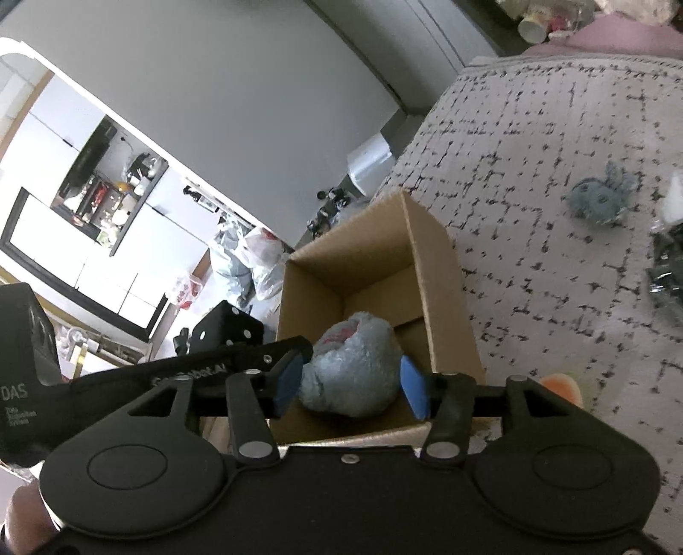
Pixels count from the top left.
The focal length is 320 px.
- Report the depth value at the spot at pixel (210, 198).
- 54.2 inches.
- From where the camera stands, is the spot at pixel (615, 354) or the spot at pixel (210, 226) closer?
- The spot at pixel (615, 354).
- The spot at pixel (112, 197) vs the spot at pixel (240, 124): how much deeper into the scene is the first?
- 34.4 inches.
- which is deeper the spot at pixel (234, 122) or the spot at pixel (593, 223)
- The spot at pixel (234, 122).
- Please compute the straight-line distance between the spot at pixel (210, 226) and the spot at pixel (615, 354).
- 97.8 inches.
